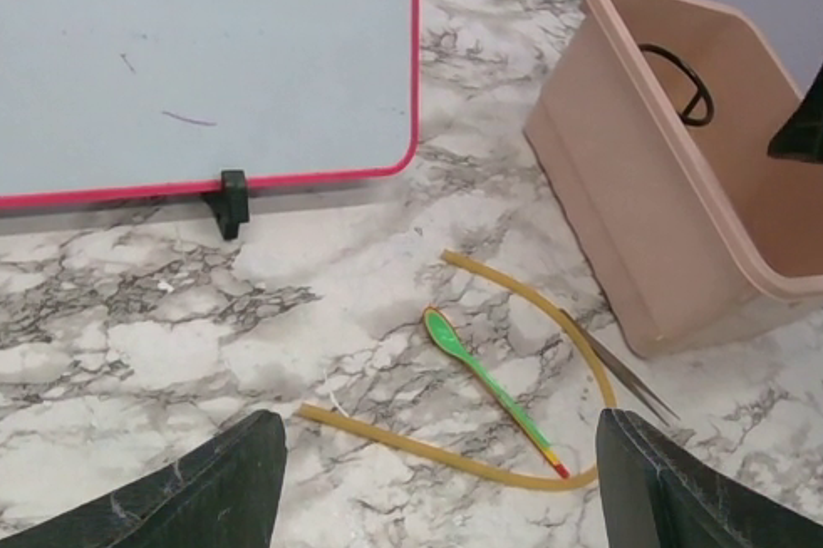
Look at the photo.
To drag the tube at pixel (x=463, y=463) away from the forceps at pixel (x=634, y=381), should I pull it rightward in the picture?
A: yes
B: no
B

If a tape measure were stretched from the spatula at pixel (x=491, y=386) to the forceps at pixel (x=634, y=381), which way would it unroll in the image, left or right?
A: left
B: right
B

